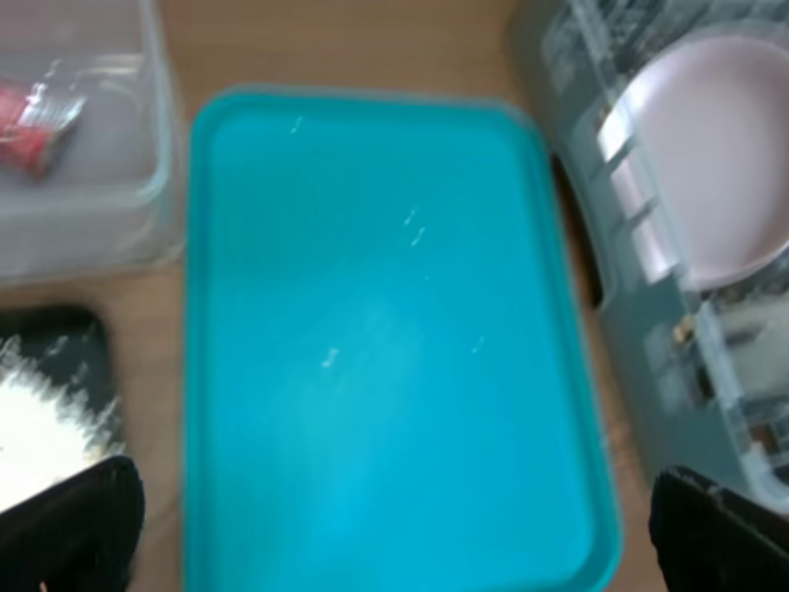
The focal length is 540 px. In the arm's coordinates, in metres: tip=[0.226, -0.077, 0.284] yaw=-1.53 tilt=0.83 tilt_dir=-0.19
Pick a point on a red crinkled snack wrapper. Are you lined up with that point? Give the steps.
Red crinkled snack wrapper: at (9, 120)
Spot straight below the gripper: (293, 488)
Error right in the picture ≈ -0.221 m
Error up in the picture ≈ 0.246 m
Picture right, in the arm's axes = (cos(yaw), sin(yaw)) = (cos(-1.53), sin(-1.53)) = (0.041, -0.999)
Picture up, in the arm's axes = (-sin(yaw), cos(yaw)) = (0.999, 0.041)
Move = error right × picture right + error up × picture up = -0.221 × (0.041, -0.999) + 0.246 × (0.999, 0.041) = (0.237, 0.231) m
Goal = tip + move = (0.226, -0.077) + (0.237, 0.231) = (0.463, 0.154) m
Length of the move = √(0.237² + 0.231²) = 0.331 m
Lined up (within 0.02 m)? 0.331 ≥ 0.02, so no
